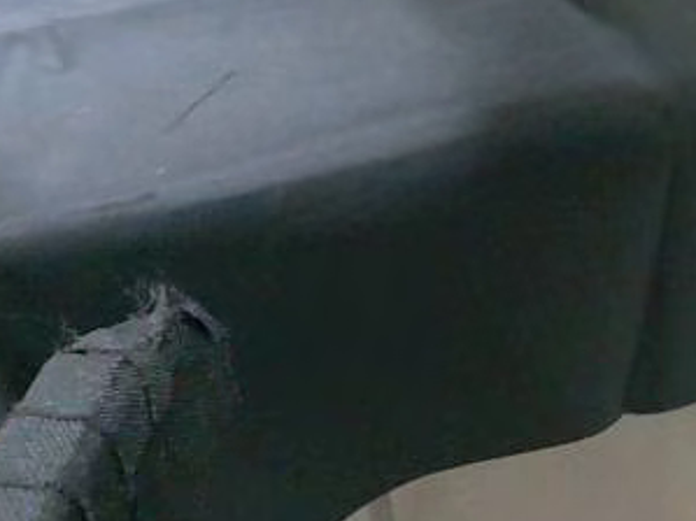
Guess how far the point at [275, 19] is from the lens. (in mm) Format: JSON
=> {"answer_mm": 244}
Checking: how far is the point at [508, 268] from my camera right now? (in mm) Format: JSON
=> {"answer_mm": 234}
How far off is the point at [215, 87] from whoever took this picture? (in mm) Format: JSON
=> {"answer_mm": 227}
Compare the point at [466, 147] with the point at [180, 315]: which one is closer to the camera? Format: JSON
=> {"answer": "point at [180, 315]"}
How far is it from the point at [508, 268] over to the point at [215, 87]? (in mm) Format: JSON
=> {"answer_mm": 84}
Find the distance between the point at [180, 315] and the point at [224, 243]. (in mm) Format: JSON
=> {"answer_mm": 111}
